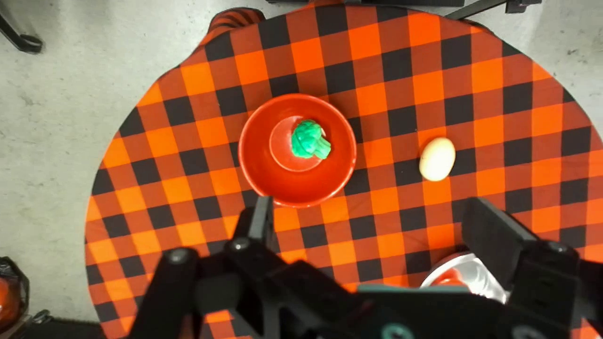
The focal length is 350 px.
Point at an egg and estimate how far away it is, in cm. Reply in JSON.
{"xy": [437, 159], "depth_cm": 51.0}
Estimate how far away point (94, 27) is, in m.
1.274
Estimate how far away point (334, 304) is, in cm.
8.4
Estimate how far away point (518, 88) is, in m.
0.496
